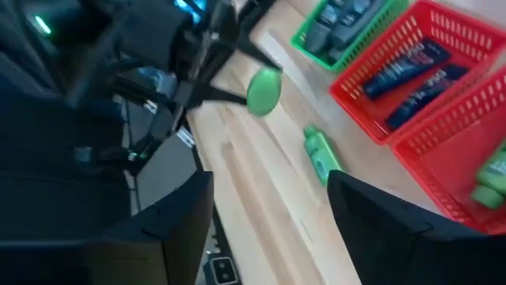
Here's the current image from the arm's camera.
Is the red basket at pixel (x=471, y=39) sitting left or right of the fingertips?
right
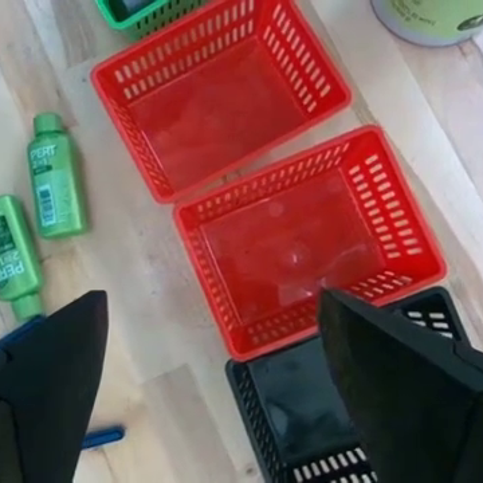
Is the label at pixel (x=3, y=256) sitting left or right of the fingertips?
left
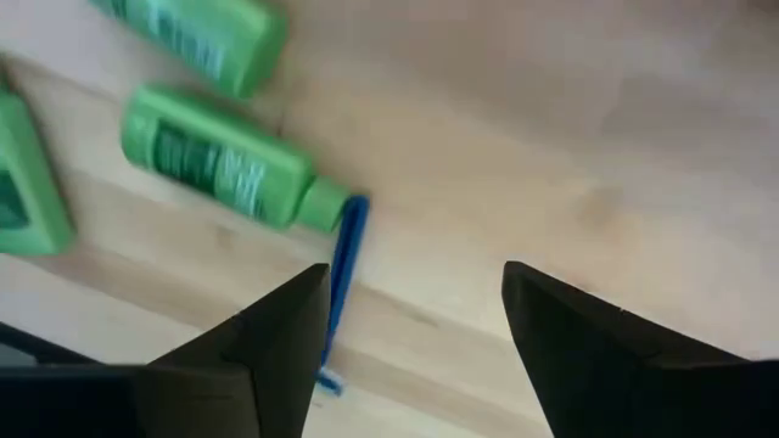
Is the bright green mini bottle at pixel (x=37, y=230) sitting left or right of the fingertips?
left
